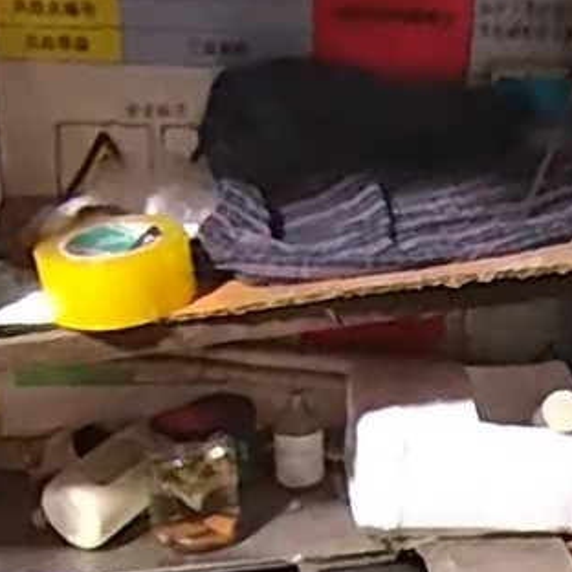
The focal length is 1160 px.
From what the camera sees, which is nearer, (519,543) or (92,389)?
(519,543)

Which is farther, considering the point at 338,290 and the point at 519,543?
the point at 519,543

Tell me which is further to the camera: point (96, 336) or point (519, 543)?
point (519, 543)

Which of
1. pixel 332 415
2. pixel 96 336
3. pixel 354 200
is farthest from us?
pixel 332 415

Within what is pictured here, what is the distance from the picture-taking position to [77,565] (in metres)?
1.05

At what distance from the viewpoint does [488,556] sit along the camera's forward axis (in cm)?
104.1

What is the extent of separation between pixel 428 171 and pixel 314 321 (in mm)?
242

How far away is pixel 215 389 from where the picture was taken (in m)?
1.16

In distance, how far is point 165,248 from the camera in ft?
2.97

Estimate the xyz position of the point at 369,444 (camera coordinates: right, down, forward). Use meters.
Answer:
(0.074, 0.142, 1.026)

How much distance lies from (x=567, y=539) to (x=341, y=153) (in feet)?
1.38

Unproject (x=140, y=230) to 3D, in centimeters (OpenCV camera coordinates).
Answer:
(-11.6, -4.4, 95.0)

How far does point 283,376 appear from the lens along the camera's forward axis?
115.5cm

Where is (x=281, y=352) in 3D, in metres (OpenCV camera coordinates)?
(-0.004, 0.067, 1.151)

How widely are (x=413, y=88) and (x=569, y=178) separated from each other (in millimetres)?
172

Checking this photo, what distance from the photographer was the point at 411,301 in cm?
92.6

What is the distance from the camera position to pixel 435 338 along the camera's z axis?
1.17 metres

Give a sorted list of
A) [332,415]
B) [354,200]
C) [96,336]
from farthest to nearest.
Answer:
[332,415]
[354,200]
[96,336]

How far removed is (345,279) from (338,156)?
0.18m

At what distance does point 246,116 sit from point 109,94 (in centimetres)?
13.0

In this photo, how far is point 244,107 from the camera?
3.427ft

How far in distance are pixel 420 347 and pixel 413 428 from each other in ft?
0.57

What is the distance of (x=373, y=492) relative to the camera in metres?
1.04
